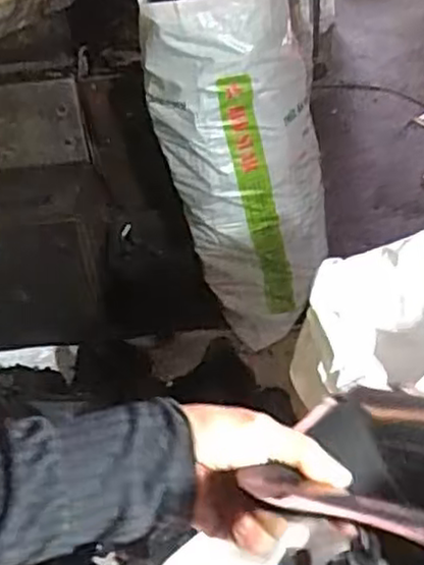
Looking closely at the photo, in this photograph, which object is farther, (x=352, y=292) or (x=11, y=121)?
(x=11, y=121)

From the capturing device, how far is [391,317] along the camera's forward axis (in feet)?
3.90

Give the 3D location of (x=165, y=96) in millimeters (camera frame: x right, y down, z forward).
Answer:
(-105, -422, 1607)

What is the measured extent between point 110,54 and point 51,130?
0.35m

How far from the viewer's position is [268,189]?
5.582 ft

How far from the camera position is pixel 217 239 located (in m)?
1.82

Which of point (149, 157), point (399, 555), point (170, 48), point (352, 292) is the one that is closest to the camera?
point (399, 555)

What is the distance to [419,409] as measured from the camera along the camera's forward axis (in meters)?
0.57

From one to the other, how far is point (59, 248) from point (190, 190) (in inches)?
13.61

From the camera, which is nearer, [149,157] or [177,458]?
[177,458]

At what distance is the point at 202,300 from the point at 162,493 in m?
1.47

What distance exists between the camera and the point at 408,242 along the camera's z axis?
3.776 ft

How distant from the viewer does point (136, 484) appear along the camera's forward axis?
0.45 m

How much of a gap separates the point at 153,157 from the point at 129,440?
64.08 inches

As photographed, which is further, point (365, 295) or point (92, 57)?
point (92, 57)

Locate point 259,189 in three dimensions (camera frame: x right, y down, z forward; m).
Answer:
(0.113, -0.221, 1.703)

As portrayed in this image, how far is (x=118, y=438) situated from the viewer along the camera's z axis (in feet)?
1.48

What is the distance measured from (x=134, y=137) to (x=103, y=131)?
87mm

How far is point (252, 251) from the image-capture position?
5.859 ft

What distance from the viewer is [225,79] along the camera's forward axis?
1533mm

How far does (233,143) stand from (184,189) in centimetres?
21.1

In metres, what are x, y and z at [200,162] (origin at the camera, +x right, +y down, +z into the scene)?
(-0.027, -0.285, 1.693)

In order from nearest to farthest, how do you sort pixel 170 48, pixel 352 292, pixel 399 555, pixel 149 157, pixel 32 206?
pixel 399 555, pixel 352 292, pixel 170 48, pixel 32 206, pixel 149 157
